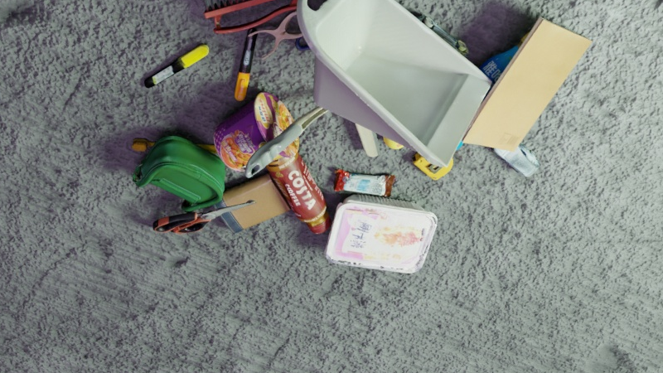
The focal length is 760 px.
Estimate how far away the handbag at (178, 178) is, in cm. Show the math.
Opposite edges: (145, 154), (223, 194)
Physical size ≈ 14.2 cm
Size in pixels = sqrt((223 - 145)^2 + (194 - 154)^2) = 88 px
Depth = focal length * physical size / size in pixels = 760 * 14.2 / 88 = 122.6 cm
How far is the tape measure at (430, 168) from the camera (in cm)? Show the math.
Opposite edges: (412, 162), (452, 167)
Physical size ≈ 6.7 cm
Size in pixels = sqrt((452 - 412)^2 + (167 - 162)^2) = 40 px
Depth = focal length * physical size / size in pixels = 760 * 6.7 / 40 = 127.3 cm
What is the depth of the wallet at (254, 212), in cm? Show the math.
Opposite edges: (221, 219), (281, 194)
Physical size ≈ 11.0 cm
Size in pixels = sqrt((281 - 221)^2 + (219 - 194)^2) = 65 px
Depth = focal length * physical size / size in pixels = 760 * 11.0 / 65 = 128.6 cm
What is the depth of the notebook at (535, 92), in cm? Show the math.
Opposite edges: (566, 29), (482, 146)
Physical size ≈ 21.6 cm
Size in pixels = sqrt((566 - 482)^2 + (146 - 29)^2) = 144 px
Depth = focal length * physical size / size in pixels = 760 * 21.6 / 144 = 114.0 cm
